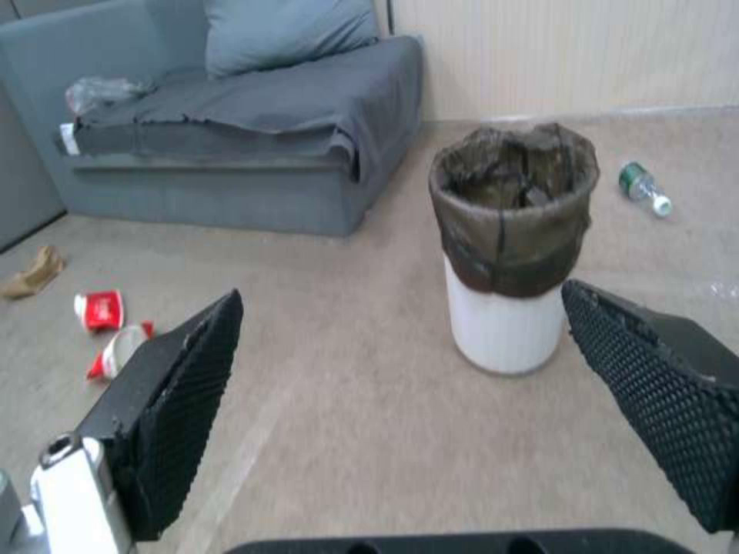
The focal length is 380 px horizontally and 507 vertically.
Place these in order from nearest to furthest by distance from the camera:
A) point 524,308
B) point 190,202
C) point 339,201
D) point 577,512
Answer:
point 577,512
point 524,308
point 339,201
point 190,202

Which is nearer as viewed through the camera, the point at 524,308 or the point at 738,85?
the point at 524,308

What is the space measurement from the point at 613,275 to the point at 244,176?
995mm

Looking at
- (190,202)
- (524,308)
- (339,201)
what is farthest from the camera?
(190,202)

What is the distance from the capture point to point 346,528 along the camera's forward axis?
519mm

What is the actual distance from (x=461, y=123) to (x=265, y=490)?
1.403m

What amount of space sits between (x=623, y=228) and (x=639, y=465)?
1.756 feet

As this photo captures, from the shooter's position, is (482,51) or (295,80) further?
(482,51)

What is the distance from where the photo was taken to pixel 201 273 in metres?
1.084

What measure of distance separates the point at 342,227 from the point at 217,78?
0.775 meters

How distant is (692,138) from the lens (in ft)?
3.731

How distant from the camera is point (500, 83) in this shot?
4.927 feet

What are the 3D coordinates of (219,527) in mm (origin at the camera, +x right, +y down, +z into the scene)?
(-215, 266, 543)

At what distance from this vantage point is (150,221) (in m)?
1.431

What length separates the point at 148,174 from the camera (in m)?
1.327

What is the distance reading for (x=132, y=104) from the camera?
136.2 cm

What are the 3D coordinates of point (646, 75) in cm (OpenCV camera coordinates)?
(98.0, -55.1, 130.3)

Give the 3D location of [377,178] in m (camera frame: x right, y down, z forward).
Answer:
(0.031, -0.255, 1.220)

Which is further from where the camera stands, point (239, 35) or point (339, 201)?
point (239, 35)

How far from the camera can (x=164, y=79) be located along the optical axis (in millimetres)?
1686

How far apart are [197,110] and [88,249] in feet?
2.082

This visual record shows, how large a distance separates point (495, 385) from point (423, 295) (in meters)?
0.263

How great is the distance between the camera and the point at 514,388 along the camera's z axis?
0.622 m
